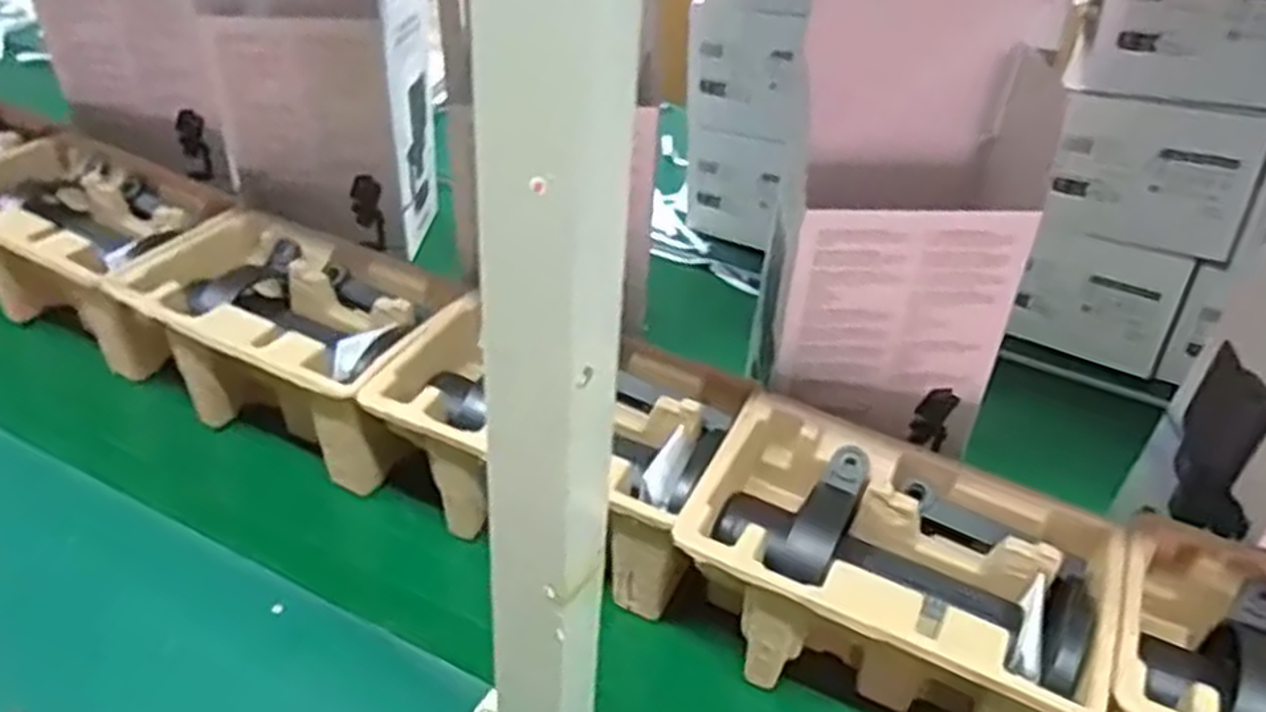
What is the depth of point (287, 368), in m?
0.657
